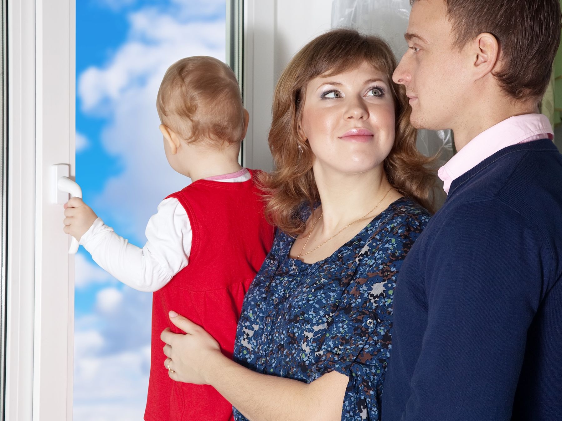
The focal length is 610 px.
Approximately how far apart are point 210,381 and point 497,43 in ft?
2.77

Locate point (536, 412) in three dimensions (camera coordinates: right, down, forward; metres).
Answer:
(0.35, 0.27, 0.82)

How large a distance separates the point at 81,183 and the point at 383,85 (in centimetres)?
74

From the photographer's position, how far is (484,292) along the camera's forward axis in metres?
0.71

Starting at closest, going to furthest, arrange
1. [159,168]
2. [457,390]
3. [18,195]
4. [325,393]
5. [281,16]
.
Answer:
[457,390], [325,393], [18,195], [159,168], [281,16]

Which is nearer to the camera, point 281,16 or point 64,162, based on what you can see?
point 64,162

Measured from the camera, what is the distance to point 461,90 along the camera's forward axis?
0.89 metres

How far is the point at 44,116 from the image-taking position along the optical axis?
1.37m

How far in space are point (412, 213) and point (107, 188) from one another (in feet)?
2.54

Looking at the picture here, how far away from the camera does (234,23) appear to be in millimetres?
1903

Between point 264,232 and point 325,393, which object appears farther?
point 264,232

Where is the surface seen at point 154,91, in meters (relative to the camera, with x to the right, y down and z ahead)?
(-0.34, -0.32, 1.63)

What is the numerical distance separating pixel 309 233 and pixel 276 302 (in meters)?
0.24

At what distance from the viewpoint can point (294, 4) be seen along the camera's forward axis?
1.96 metres

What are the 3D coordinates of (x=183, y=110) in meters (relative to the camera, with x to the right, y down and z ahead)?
(-0.22, -0.22, 1.37)

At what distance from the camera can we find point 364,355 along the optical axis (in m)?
1.03

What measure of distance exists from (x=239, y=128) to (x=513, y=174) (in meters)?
0.77

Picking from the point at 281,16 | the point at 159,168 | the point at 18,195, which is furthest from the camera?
the point at 281,16

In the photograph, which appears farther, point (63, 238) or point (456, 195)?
point (63, 238)

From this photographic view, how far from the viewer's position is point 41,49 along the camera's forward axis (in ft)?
4.45

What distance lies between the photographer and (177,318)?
1351 millimetres

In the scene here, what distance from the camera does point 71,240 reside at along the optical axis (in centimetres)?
142

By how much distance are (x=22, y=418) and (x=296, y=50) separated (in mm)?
1288
